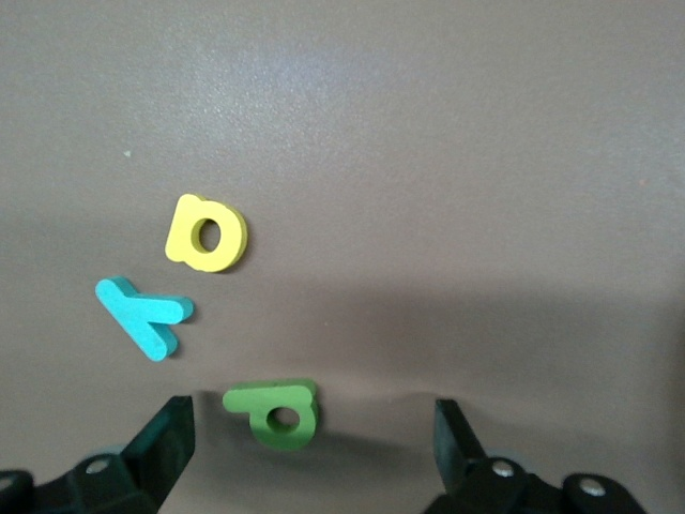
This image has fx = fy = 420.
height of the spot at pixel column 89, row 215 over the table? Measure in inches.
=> 0.0
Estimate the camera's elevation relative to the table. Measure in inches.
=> 5.8
